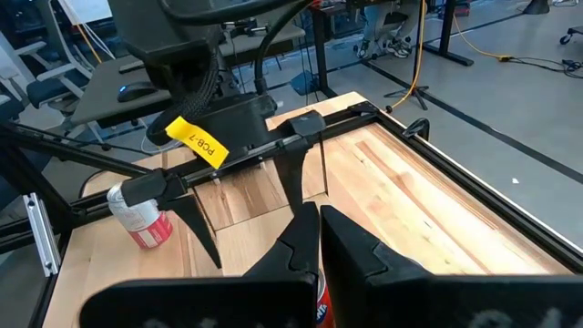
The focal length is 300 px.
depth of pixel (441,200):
53 cm.
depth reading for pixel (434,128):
220 cm.
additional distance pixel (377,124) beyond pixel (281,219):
26 cm.
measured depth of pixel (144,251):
53 cm.
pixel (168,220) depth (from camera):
59 cm.
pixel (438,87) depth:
270 cm.
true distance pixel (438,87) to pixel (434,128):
72 cm.
